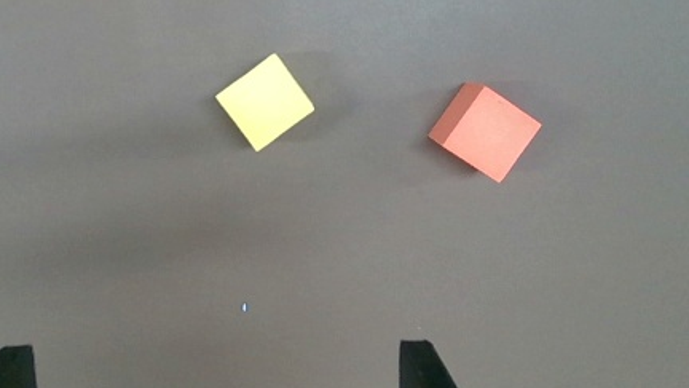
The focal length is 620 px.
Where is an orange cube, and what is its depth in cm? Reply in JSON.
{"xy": [484, 126], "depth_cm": 52.6}
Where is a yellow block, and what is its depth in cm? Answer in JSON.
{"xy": [263, 101], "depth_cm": 52.8}
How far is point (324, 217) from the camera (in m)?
0.60
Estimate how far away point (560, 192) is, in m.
0.58
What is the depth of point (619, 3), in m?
0.56
